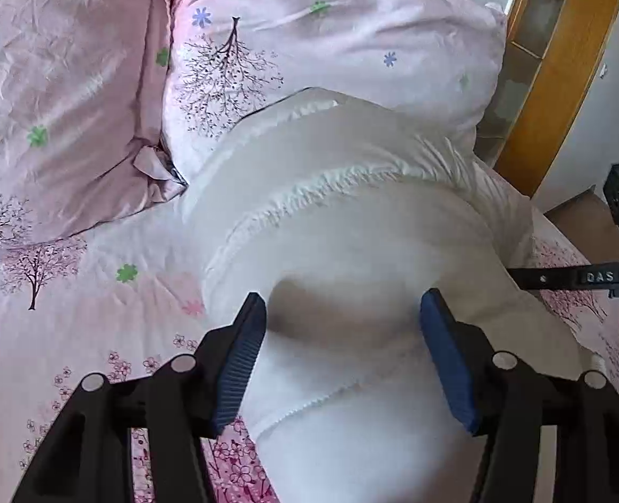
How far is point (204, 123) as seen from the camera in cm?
33.3

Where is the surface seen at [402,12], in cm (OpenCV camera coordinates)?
(10.4, -28.2, 30.3)

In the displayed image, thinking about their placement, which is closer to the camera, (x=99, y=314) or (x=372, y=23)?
(x=99, y=314)

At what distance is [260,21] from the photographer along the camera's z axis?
0.29m

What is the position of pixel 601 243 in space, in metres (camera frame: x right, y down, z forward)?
(2.383, -0.002, 1.916)

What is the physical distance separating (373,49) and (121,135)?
310 mm

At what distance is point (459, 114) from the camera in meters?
0.42

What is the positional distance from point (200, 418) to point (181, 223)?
32.2cm

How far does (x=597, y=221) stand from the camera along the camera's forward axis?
2208mm

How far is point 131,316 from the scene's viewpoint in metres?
0.26

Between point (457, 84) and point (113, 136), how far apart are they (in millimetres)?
447

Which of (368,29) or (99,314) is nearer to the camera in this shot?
(99,314)

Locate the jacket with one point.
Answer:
(362, 234)

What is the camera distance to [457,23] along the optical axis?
331mm

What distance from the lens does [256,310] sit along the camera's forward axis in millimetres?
112

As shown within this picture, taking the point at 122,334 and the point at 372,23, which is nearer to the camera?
the point at 122,334

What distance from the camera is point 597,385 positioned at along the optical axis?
54 millimetres

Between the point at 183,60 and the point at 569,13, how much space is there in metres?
1.75
